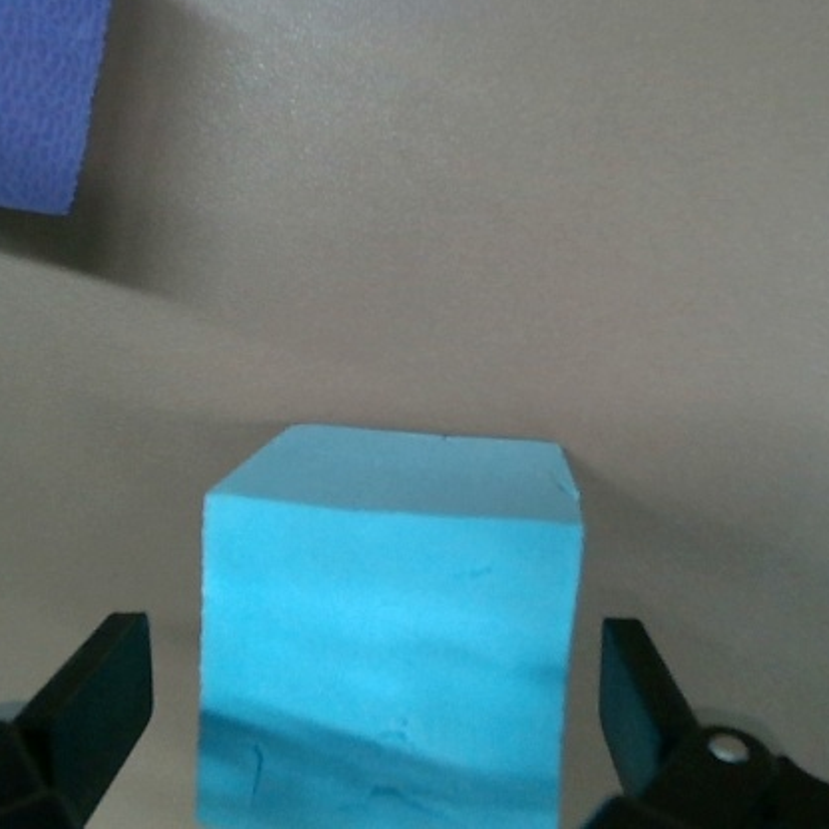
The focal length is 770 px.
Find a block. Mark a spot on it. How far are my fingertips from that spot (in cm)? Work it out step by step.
Where the fingertips would meet: pixel (382, 634), depth: about 16.4 cm
Block: pixel (391, 574), depth: about 12.2 cm
Ahead = object depth - fingertip depth = 12.2 - 16.4 = -4.2 cm
Right of the fingertips: about 0.4 cm
Down from the fingertips: about -2.5 cm
Total distance = sqrt(ahead^2 + right^2 + down^2) = sqrt((-4.2)^2 + 0.4^2 + (-2.5)^2) = 4.9 cm
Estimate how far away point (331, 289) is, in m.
0.18
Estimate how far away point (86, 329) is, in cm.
18.2
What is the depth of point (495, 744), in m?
0.12
